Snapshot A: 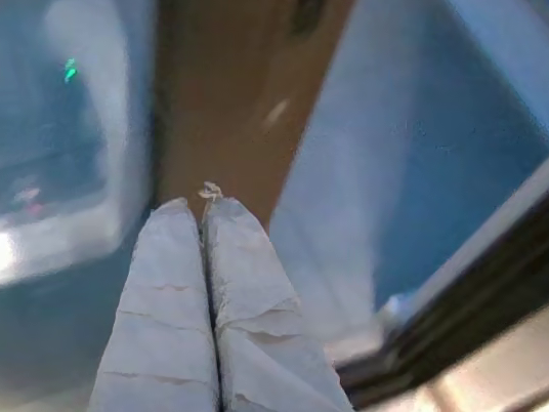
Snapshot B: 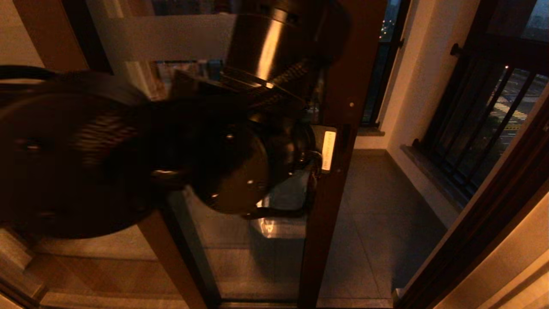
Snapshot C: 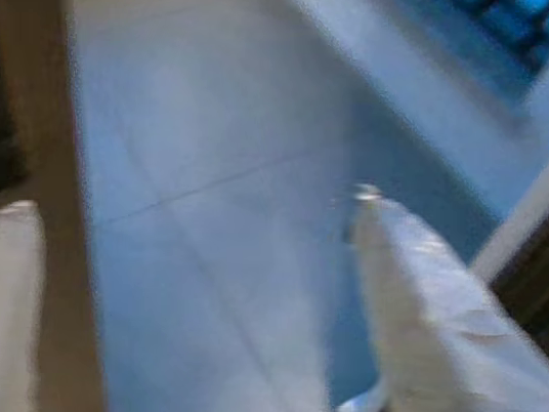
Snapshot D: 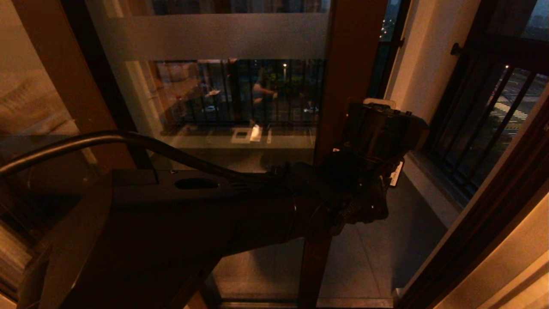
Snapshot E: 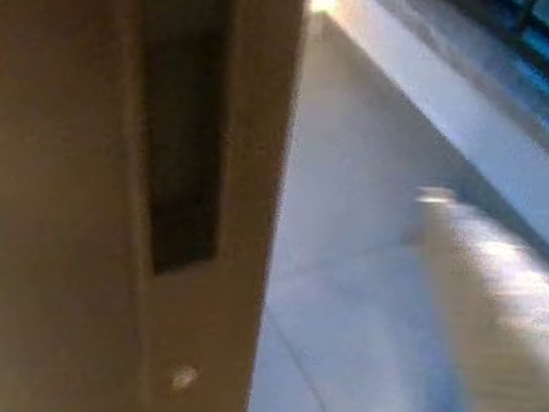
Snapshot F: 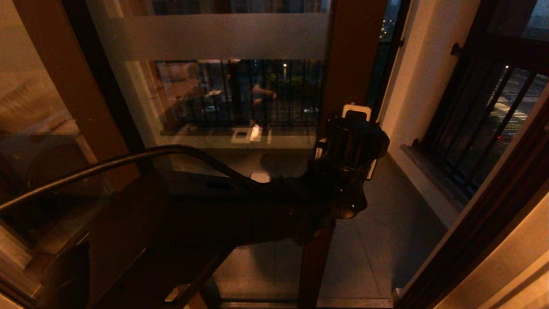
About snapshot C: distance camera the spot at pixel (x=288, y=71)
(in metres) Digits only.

1.80

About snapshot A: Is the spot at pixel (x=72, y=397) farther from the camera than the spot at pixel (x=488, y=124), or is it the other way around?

spot at pixel (x=488, y=124)

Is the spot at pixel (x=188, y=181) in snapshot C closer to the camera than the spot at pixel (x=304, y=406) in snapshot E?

No.

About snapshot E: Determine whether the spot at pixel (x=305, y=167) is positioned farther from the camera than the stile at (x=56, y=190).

Yes.

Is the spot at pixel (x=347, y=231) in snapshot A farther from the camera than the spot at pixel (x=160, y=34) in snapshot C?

No.

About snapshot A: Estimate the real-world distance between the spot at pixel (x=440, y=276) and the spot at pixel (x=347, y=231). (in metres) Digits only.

0.33

